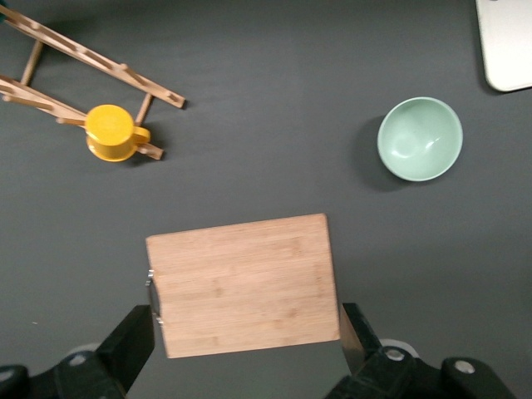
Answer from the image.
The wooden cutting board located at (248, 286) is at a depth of 59.5 centimeters.
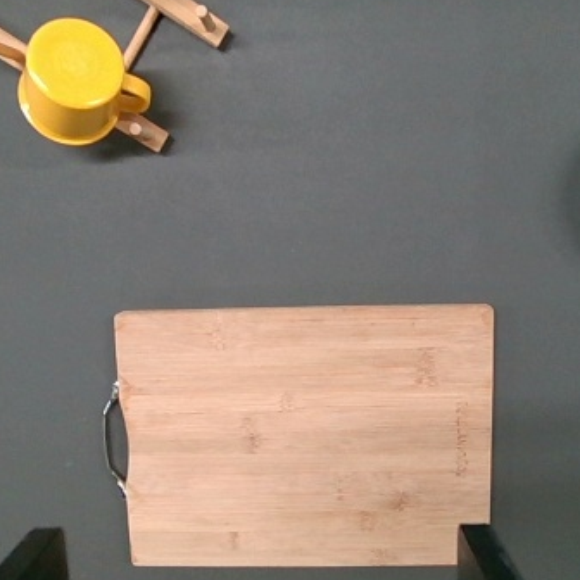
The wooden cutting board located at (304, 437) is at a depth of 59.8 centimeters.
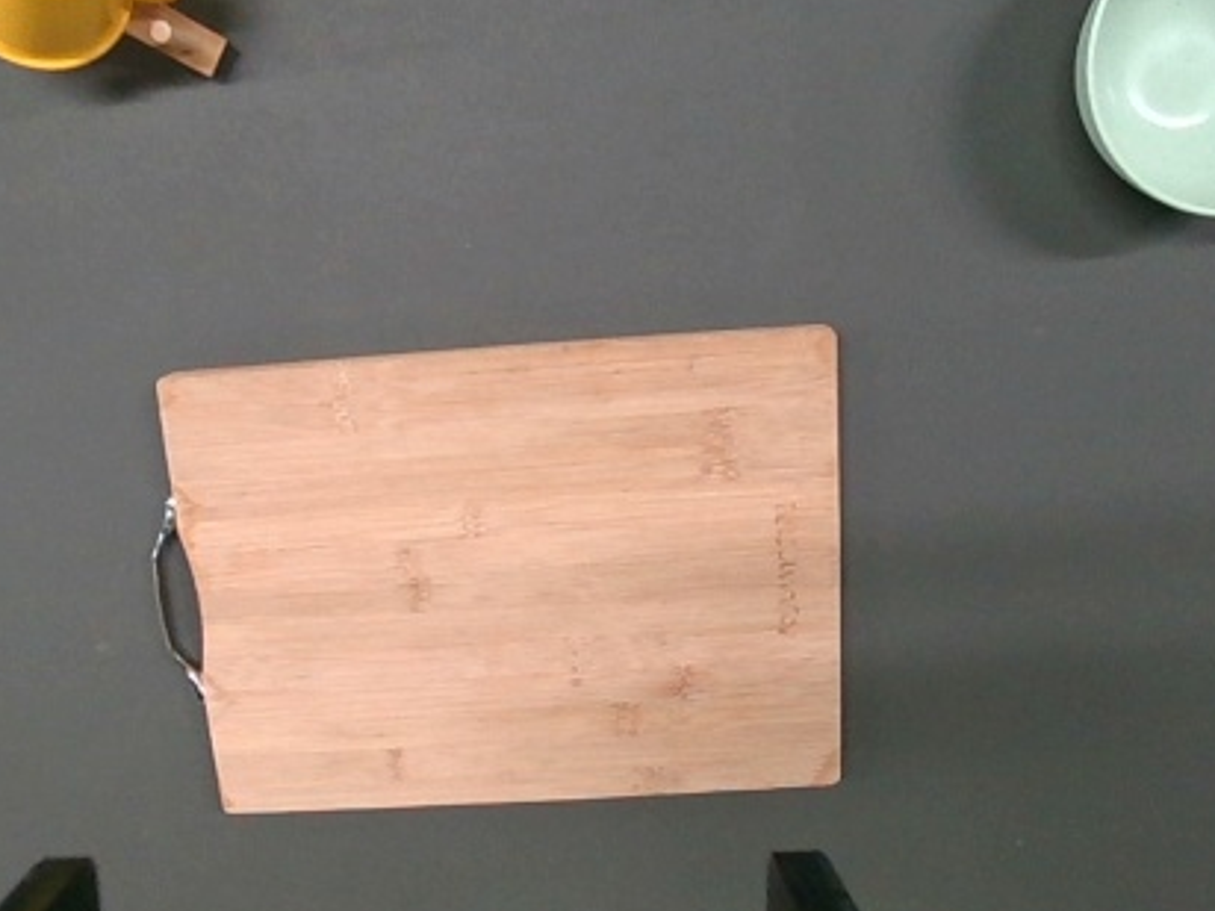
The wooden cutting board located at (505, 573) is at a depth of 57.7 centimeters.
